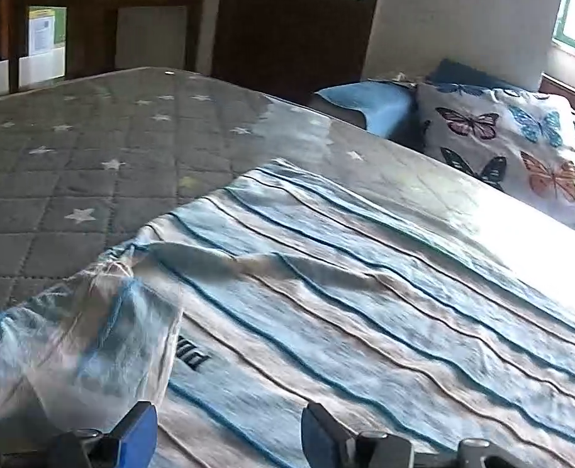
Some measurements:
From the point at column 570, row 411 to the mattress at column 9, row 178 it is 49 centimeters.
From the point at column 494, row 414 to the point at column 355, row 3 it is 225 centimeters.
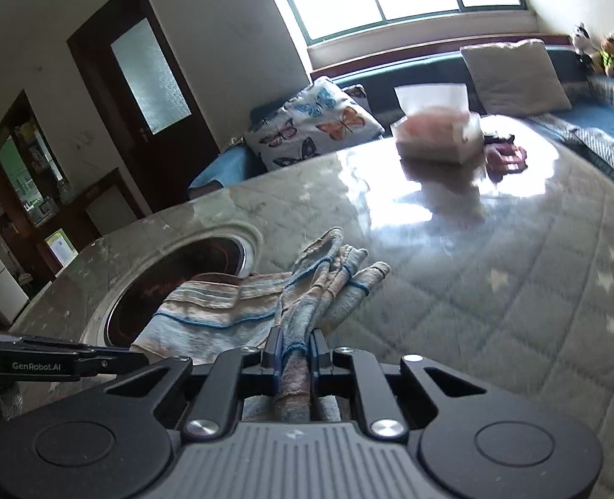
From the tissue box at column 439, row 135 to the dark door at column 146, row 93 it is 270 centimeters.
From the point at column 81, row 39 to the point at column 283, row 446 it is 307 centimeters.
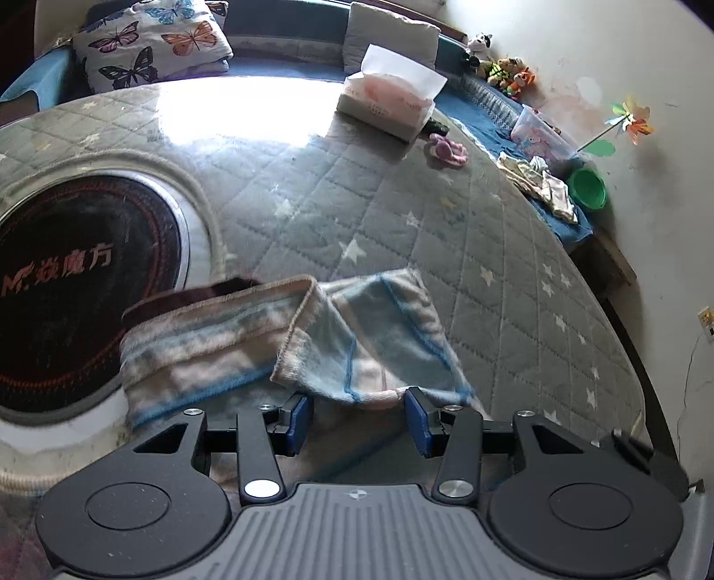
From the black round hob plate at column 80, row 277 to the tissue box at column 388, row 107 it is 41 centimeters.
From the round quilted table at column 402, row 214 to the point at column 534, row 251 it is 20 centimeters.
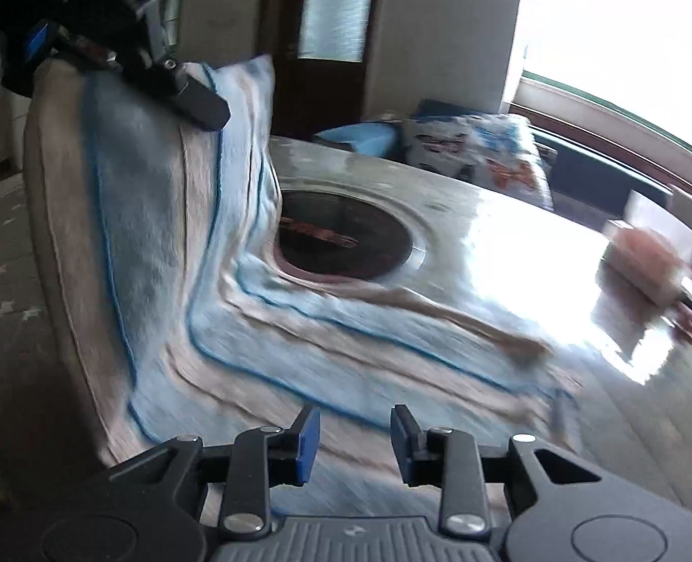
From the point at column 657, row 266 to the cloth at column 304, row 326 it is 45 centimeters.
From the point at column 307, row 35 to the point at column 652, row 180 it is 240 centimeters.
